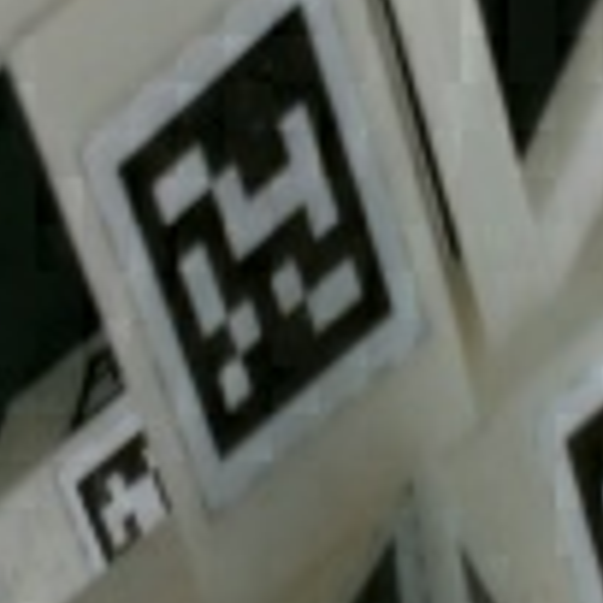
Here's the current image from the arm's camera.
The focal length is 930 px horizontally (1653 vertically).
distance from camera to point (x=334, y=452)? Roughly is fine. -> Roughly 9 centimetres.
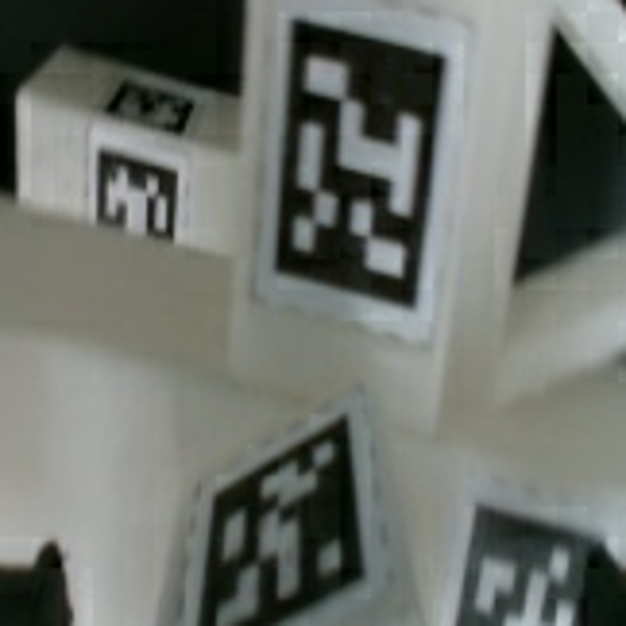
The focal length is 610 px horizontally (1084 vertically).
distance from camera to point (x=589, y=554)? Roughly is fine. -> Roughly 9 centimetres.
